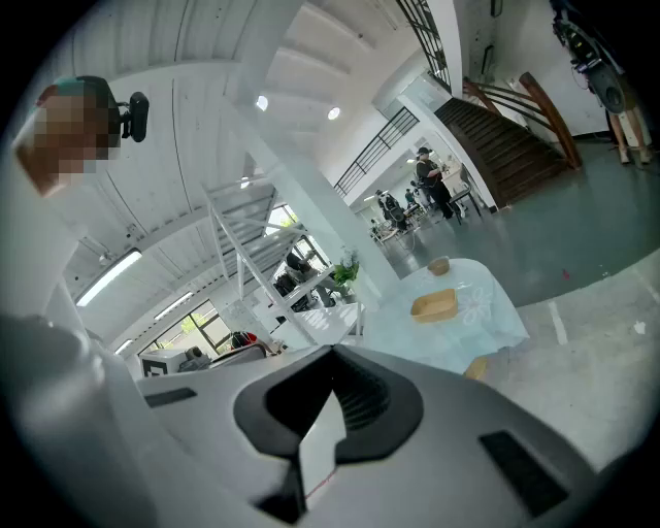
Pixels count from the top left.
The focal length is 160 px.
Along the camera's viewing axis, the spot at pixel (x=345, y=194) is 20.2 feet out.
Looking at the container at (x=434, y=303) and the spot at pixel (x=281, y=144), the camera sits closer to the container at (x=434, y=303).
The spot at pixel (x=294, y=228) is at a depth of 3.4 feet.
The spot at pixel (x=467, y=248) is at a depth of 4.9 feet.
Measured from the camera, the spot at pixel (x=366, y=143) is 15.4 feet away.
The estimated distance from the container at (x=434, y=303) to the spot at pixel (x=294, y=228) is 3.0 feet.
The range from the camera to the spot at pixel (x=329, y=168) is 19.1 feet.
